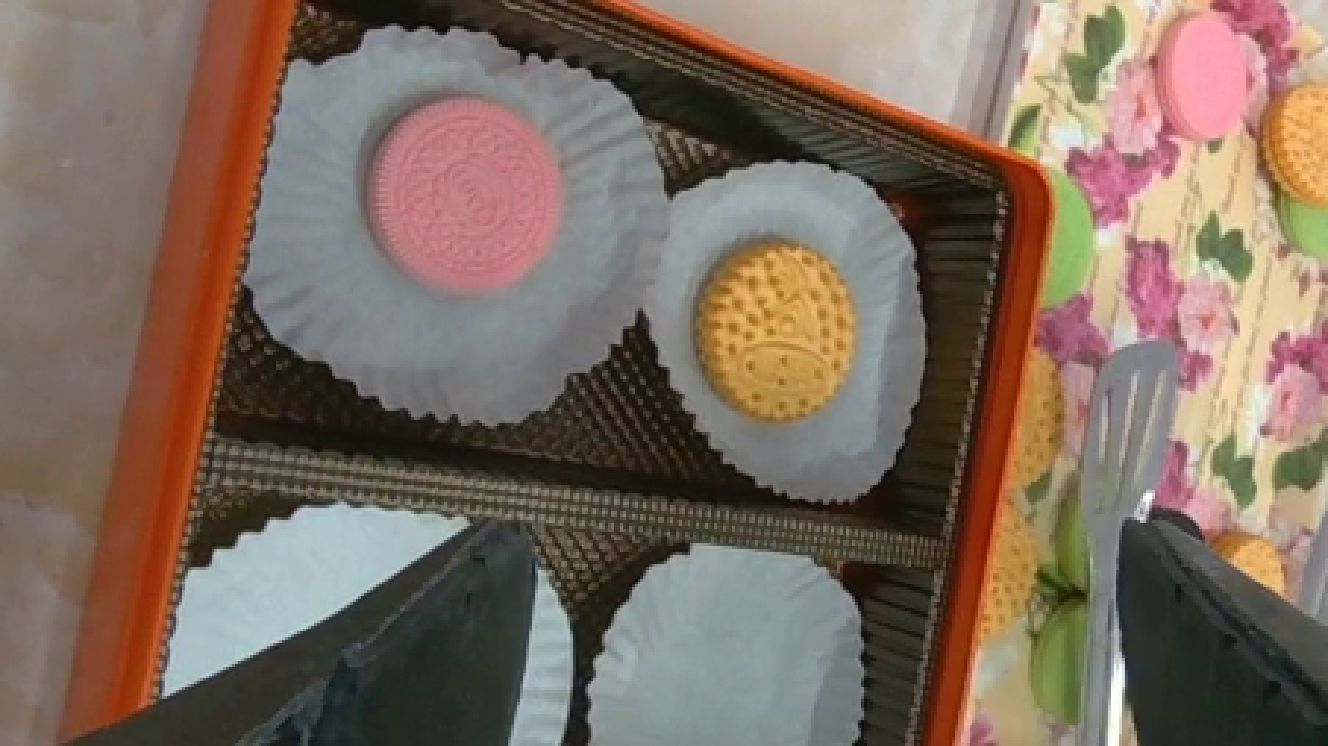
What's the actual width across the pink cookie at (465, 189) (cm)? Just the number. 4.4
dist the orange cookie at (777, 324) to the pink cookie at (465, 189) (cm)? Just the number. 9.1
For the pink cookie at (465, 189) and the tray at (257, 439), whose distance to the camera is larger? pink cookie
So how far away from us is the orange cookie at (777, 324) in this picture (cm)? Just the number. 34.0
